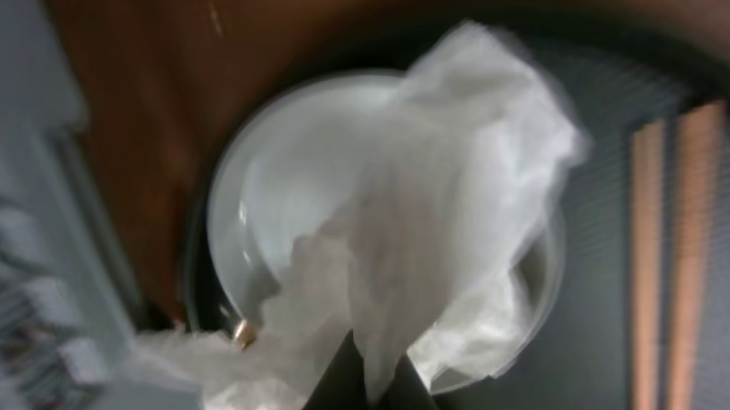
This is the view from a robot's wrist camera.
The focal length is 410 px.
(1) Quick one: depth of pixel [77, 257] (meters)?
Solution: 0.232 m
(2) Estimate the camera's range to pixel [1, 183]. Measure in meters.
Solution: 0.201 m
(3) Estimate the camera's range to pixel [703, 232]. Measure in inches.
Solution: 7.4 in
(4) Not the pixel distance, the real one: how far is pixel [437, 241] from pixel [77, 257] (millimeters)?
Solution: 217 mm
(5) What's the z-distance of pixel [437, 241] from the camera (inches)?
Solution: 4.8 in
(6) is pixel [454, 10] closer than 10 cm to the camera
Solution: no
